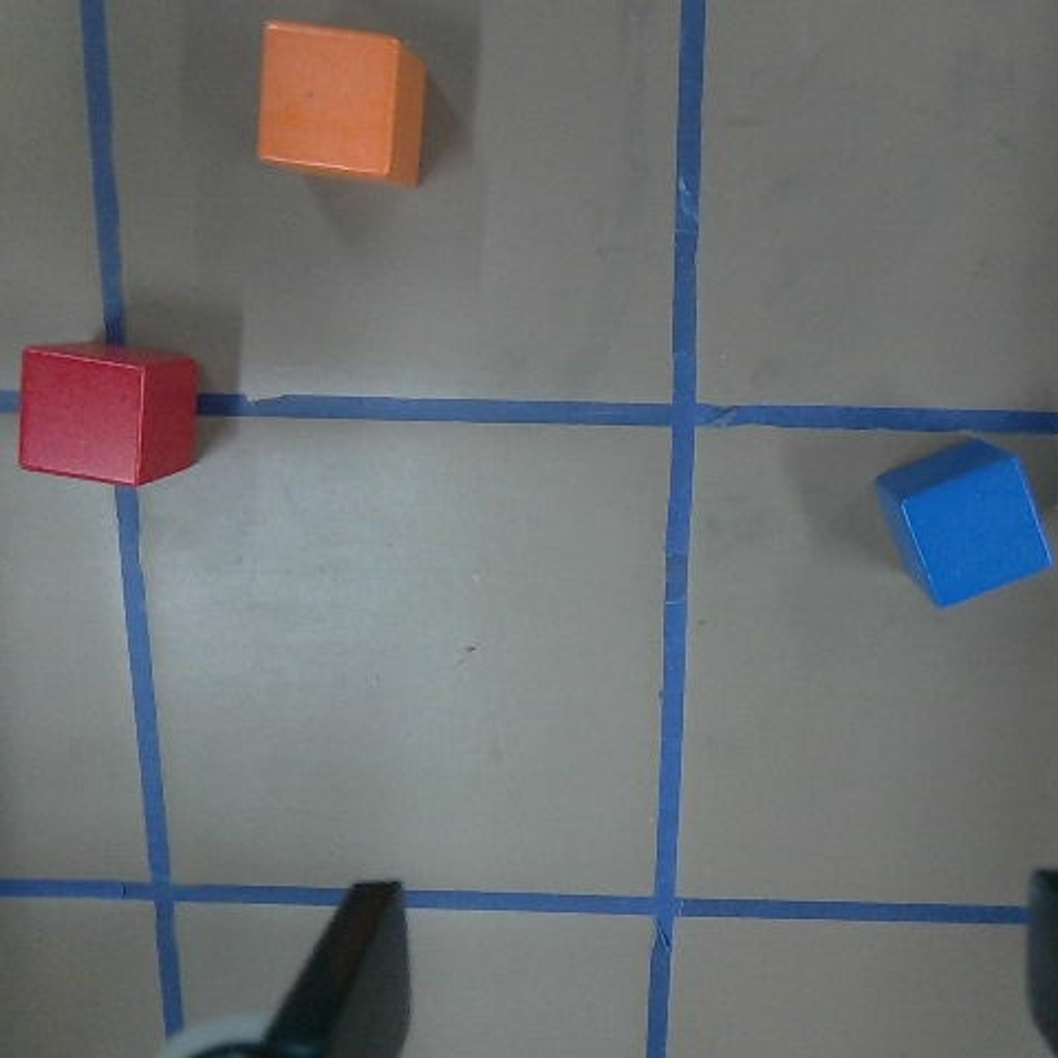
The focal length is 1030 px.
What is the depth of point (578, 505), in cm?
45.5
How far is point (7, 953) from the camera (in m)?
0.509
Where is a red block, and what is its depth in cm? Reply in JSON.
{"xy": [109, 413], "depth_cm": 39.8}
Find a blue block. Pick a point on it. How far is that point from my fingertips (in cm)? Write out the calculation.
Where the fingertips would meet: at (710, 898), depth ≈ 16.0 cm
Blue block: at (962, 512), depth ≈ 40.3 cm
Ahead = object depth - fingertip depth = 40.3 - 16.0 = 24.3 cm
Right of the fingertips ≈ 11.7 cm
Down from the fingertips ≈ -6.4 cm
Total distance = sqrt(ahead^2 + right^2 + down^2) = sqrt(24.3^2 + 11.7^2 + (-6.4)^2) = 27.7 cm
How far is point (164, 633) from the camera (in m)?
0.471
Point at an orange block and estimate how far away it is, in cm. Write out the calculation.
Pixel: (344, 89)
Edges: (261, 93), (421, 113)
Apparent size = sqrt((421 - 261)^2 + (113 - 93)^2) = 161 px
Physical size ≈ 5.9 cm
Distance from the camera = focal length * physical size / apparent size = 1030 * 5.9 / 161 = 37.7 cm
